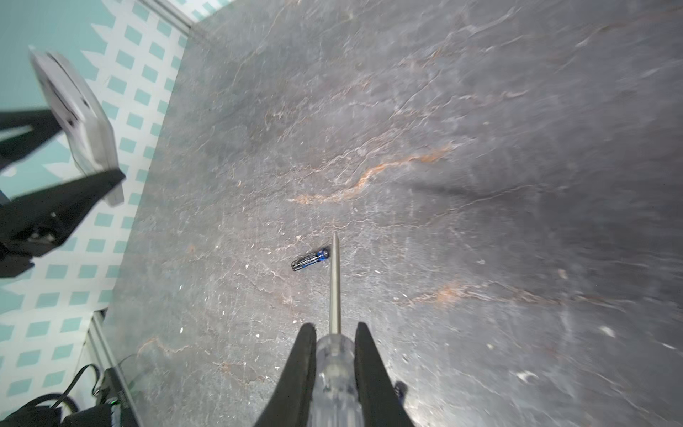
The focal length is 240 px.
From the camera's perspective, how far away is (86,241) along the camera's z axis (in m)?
0.569

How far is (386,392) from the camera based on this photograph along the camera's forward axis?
0.182 ft

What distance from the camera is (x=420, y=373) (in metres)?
0.171

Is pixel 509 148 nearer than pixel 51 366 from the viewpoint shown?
Yes

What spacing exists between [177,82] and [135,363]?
55.6cm

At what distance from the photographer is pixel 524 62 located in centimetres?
17.1

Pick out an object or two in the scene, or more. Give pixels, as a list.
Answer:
- screwdriver (335, 281)

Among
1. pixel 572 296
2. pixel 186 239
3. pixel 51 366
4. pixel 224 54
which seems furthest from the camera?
pixel 51 366

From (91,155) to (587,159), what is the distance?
0.340m

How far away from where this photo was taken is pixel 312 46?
310 millimetres

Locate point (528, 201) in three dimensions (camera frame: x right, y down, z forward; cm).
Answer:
(12.5, -0.1, 15.5)

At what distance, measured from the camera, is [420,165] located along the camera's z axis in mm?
199

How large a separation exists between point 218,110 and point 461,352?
46.4 cm

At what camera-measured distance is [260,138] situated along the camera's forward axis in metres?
0.335

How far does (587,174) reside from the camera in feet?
0.465

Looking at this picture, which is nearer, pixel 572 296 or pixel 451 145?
pixel 572 296

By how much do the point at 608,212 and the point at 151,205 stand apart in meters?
0.675

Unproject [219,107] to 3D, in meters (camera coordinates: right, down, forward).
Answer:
(-0.206, -0.160, 0.424)
